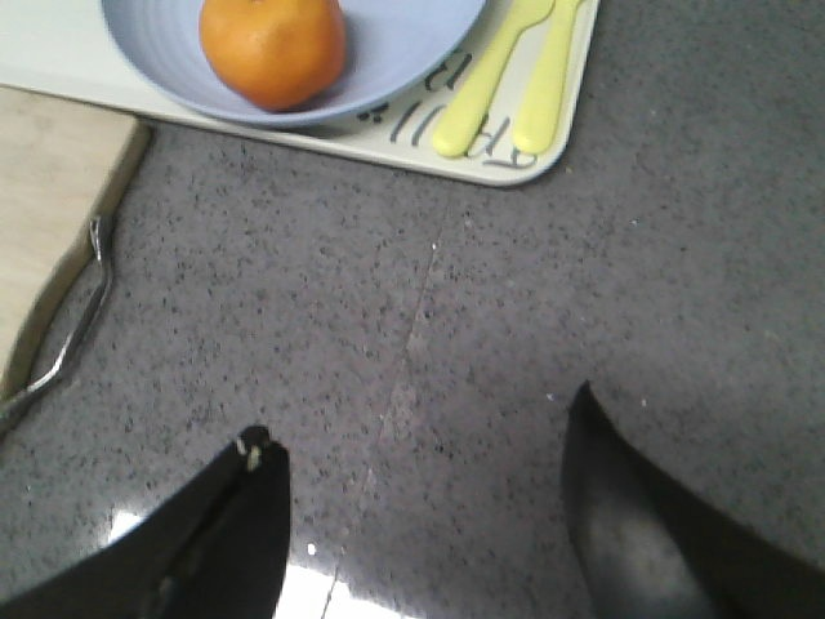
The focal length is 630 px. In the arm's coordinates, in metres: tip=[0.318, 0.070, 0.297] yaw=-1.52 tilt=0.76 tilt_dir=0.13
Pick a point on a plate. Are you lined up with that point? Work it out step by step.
Plate: pixel (400, 39)
Where the gripper would land if lowered straight down: (456, 525)
Gap right in the image ≈ -0.020 m
Gap up in the image ≈ 0.265 m
Image right, in the arm's axes = (cos(yaw), sin(yaw)) = (cos(-1.52), sin(-1.52)) = (0.051, -0.999)
Image up, in the arm's axes = (-sin(yaw), cos(yaw)) = (0.999, 0.051)
Move = gap right × image right + gap up × image up = -0.020 × (0.051, -0.999) + 0.265 × (0.999, 0.051) = (0.264, 0.033) m
Goal = tip + move = (0.318, 0.070) + (0.264, 0.033) = (0.582, 0.103) m
Distance to move = √(0.264² + 0.033²) = 0.266 m
Lined up (within 0.02 m)? 0.266 ≥ 0.02, so no
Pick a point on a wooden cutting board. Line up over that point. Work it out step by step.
Wooden cutting board: pixel (70, 155)
Where the gripper would land if lowered straight down: (456, 525)
Gap right in the image ≈ -0.196 m
Gap up in the image ≈ 0.189 m
Image right, in the arm's axes = (cos(yaw), sin(yaw)) = (cos(-1.52), sin(-1.52)) = (0.051, -0.999)
Image up, in the arm's axes = (-sin(yaw), cos(yaw)) = (0.999, 0.051)
Move = gap right × image right + gap up × image up = -0.196 × (0.051, -0.999) + 0.189 × (0.999, 0.051) = (0.179, 0.205) m
Goal = tip + move = (0.318, 0.070) + (0.179, 0.205) = (0.497, 0.275) m
Distance to move = √(0.179² + 0.205²) = 0.272 m
Lined up already (within 0.02 m)? 0.272 ≥ 0.02, so no
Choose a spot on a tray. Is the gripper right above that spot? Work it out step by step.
Tray: pixel (65, 54)
Where the gripper would land if lowered straight down: (456, 525)
Gap right in the image ≈ -0.219 m
Gap up in the image ≈ 0.267 m
Image right, in the arm's axes = (cos(yaw), sin(yaw)) = (cos(-1.52), sin(-1.52)) = (0.051, -0.999)
Image up, in the arm's axes = (-sin(yaw), cos(yaw)) = (0.999, 0.051)
Move = gap right × image right + gap up × image up = -0.219 × (0.051, -0.999) + 0.267 × (0.999, 0.051) = (0.256, 0.232) m
Goal = tip + move = (0.318, 0.070) + (0.256, 0.232) = (0.574, 0.302) m
Distance to move = √(0.256² + 0.232²) = 0.345 m
Lined up (within 0.02 m)? 0.345 ≥ 0.02, so no
